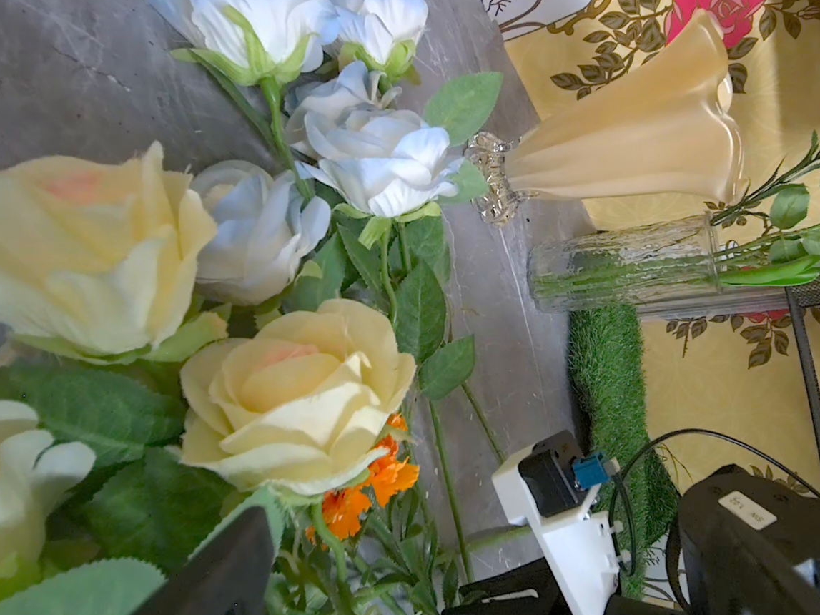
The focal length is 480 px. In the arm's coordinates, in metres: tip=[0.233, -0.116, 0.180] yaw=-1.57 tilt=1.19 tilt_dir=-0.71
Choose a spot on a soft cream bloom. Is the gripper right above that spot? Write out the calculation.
Soft cream bloom: pixel (293, 394)
Going straight down, the gripper lands at: (155, 492)
Offset right in the image ≈ 0.014 m
Offset up in the image ≈ 0.029 m
Image right, in the arm's axes = (cos(yaw), sin(yaw)) = (cos(-1.57), sin(-1.57)) = (0.001, -1.000)
Image up, in the arm's axes = (-sin(yaw), cos(yaw)) = (1.000, 0.001)
Move = offset right × image right + offset up × image up = 0.014 × (0.001, -1.000) + 0.029 × (1.000, 0.001) = (0.029, -0.014) m
Target = tip + move = (0.233, -0.116) + (0.029, -0.014) = (0.262, -0.130) m
Distance to move = √(0.029² + (-0.014)²) = 0.032 m
Lined up (within 0.02 m)? 0.032 ≥ 0.02, so no
